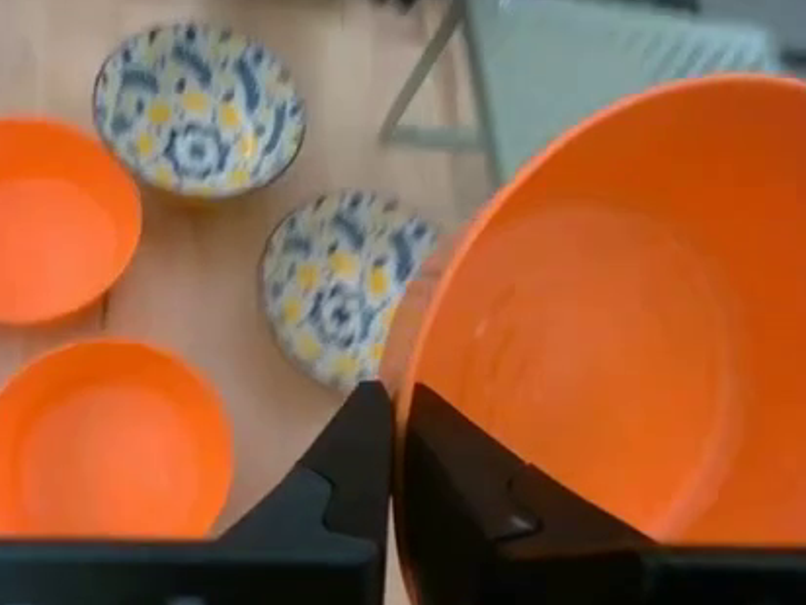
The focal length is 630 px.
Does the patterned bowl at (200, 114) measure less than 0.3 m from side to side? -> yes
How far is the orange mini bowl at (18, 205) located from the patterned bowl at (200, 114)? [m] -> 0.128 m
